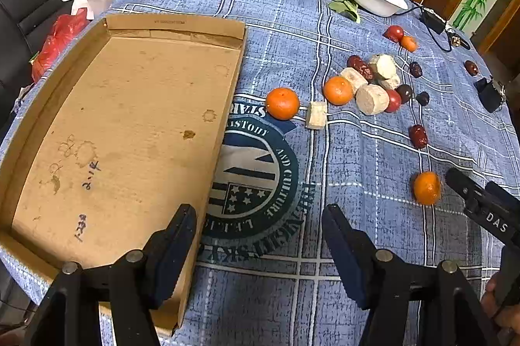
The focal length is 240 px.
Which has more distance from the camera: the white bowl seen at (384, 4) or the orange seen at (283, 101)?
The white bowl.

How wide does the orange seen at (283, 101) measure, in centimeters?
~3.2 centimeters.

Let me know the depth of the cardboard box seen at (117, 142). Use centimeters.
~19.5 centimeters.

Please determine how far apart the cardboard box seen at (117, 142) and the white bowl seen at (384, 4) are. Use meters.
~0.488 meters.

